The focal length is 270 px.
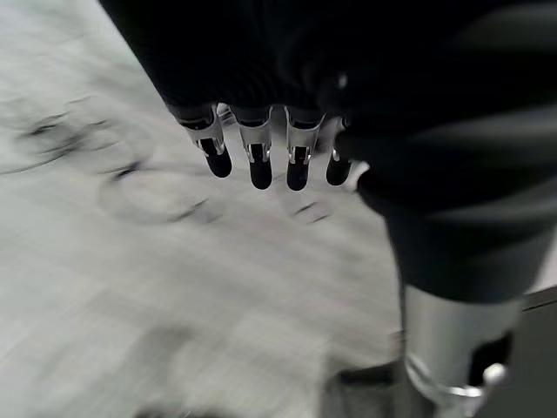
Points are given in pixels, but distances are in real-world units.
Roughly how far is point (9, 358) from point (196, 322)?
10.75 inches

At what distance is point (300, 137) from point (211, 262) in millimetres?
475

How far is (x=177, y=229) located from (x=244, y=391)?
1.121 ft

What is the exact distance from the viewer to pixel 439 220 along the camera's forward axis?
62mm

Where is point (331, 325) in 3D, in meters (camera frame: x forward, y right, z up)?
(0.601, 0.103, -0.222)

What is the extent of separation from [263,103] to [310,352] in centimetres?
56.5

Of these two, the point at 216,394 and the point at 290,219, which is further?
the point at 290,219

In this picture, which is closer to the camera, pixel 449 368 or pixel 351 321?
pixel 449 368

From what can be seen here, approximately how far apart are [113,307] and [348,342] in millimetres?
469

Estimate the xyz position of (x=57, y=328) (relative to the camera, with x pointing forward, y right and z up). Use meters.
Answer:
(0.443, -0.369, -0.169)

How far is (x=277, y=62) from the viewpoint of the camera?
6.7 cm

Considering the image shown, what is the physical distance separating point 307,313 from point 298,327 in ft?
0.12

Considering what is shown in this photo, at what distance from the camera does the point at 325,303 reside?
618 millimetres

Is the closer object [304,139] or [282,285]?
[304,139]

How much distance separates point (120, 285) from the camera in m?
0.50

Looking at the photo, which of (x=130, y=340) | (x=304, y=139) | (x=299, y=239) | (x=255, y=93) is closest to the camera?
(x=255, y=93)

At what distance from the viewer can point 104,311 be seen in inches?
18.72

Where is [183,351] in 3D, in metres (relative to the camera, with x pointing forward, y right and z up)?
(0.485, -0.179, -0.225)

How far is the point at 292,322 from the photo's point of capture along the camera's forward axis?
57.5 cm

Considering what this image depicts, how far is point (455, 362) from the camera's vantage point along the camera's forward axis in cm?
8.5

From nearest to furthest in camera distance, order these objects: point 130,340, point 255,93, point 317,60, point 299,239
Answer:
1. point 317,60
2. point 255,93
3. point 130,340
4. point 299,239

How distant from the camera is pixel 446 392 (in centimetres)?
9.1

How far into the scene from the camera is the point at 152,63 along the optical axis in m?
0.07
